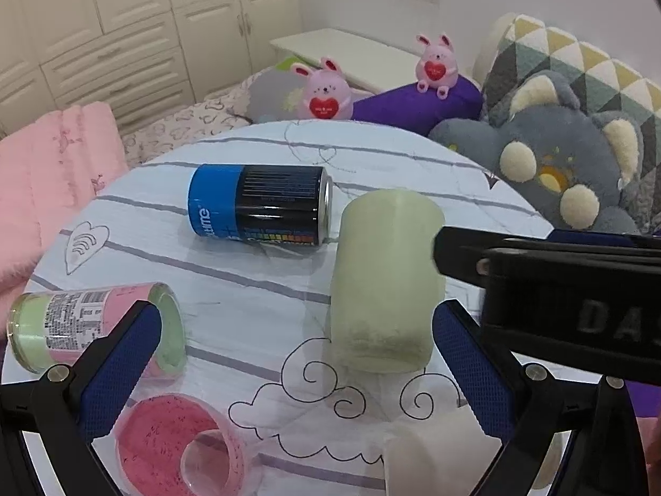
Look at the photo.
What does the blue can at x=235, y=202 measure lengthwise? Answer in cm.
Estimated 11.3 cm.

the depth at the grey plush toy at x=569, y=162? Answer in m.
Close to 0.506 m.

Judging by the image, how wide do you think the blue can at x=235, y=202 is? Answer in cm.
The blue can at x=235, y=202: about 5.9 cm.

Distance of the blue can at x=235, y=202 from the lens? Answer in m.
Roughly 0.248 m.

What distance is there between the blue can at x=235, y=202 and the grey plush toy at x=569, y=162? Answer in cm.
About 68.1 cm.

